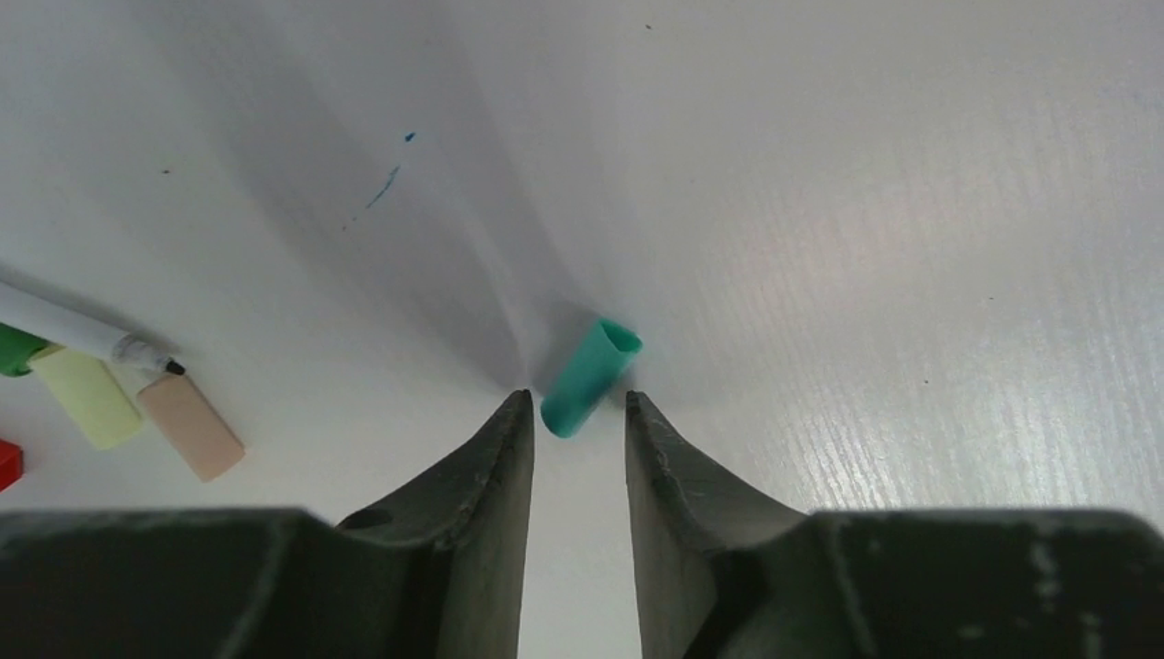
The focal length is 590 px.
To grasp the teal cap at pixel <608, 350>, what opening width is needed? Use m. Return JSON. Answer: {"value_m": 0.011}
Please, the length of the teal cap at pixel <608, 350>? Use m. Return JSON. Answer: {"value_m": 0.032}
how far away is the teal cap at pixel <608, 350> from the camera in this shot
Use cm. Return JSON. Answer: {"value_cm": 13.8}
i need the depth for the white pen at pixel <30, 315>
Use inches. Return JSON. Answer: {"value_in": 5.9}
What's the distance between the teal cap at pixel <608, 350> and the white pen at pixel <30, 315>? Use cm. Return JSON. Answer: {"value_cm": 14.9}
